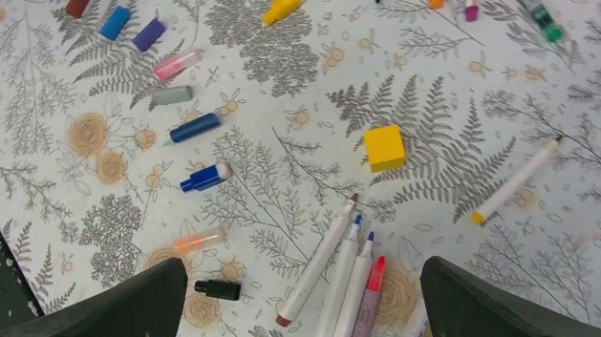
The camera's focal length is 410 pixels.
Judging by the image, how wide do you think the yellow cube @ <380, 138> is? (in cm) About 2.5 cm.
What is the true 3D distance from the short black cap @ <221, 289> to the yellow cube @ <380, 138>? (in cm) Roughly 16.2 cm.
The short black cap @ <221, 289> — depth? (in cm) Maybe 31.1 cm.
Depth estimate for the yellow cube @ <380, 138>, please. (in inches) It's roughly 11.6 in from the lens.
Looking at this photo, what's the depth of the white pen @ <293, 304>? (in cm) Estimated at 30.0 cm.
